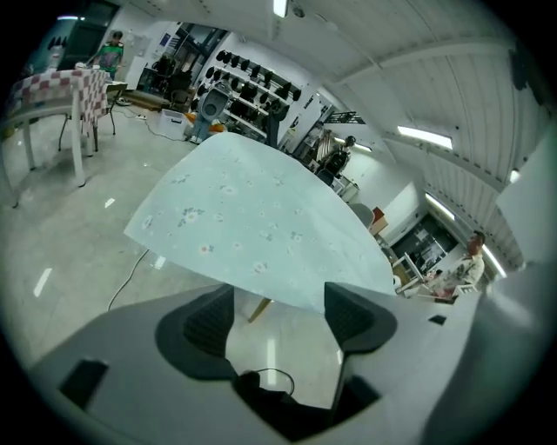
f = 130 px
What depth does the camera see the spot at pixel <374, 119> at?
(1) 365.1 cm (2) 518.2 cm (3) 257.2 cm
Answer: (3)
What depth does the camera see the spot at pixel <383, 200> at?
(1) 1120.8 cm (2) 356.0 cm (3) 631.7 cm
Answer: (2)
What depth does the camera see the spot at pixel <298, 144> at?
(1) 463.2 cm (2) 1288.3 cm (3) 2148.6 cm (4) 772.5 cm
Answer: (1)
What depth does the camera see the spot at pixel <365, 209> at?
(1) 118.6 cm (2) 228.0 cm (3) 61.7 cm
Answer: (1)
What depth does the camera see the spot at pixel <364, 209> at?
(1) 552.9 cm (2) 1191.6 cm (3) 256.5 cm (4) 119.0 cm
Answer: (4)
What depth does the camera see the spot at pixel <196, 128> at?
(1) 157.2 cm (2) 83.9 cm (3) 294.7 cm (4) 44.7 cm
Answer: (1)
